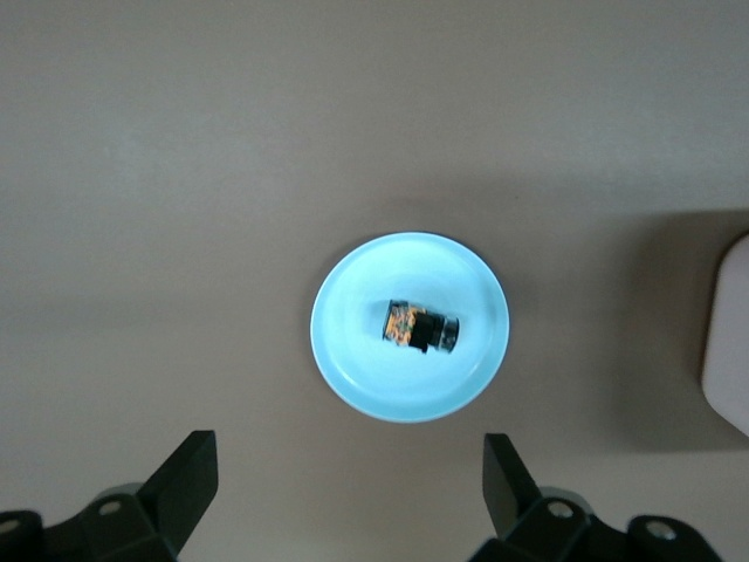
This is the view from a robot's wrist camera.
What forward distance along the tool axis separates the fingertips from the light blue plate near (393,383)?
28.5 centimeters

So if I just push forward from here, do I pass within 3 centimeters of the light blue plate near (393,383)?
no

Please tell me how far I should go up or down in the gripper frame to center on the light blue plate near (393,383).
6.0 centimeters down

